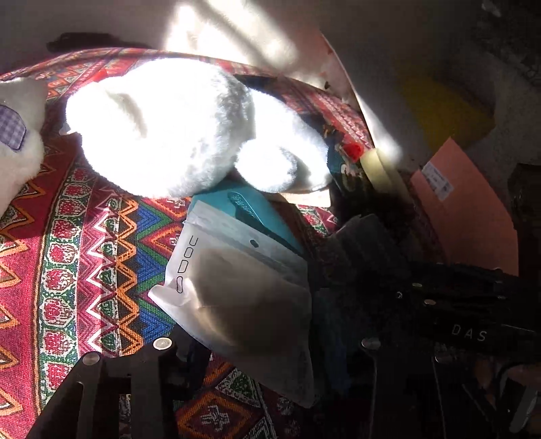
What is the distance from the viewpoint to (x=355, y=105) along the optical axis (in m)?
0.399

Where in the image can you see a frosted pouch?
(243, 290)

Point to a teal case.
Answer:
(257, 209)

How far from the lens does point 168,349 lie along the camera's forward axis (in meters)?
0.065

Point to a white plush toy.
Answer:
(169, 125)

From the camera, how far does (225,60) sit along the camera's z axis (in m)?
0.337

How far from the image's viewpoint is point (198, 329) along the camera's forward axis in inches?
2.91

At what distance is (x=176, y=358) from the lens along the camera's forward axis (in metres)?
0.066

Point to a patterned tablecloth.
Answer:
[84,236]
